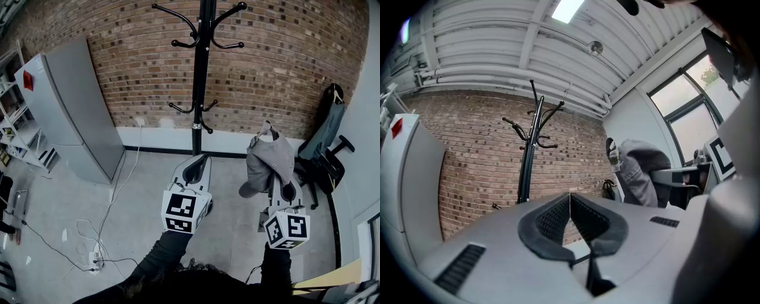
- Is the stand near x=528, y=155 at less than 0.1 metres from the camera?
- No.
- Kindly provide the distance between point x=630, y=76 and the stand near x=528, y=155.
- The distance is about 2.27 metres.
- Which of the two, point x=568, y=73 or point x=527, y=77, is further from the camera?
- That's point x=568, y=73.
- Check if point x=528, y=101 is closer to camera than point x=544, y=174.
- No.
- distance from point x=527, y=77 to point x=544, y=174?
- Just about 1.50 metres.
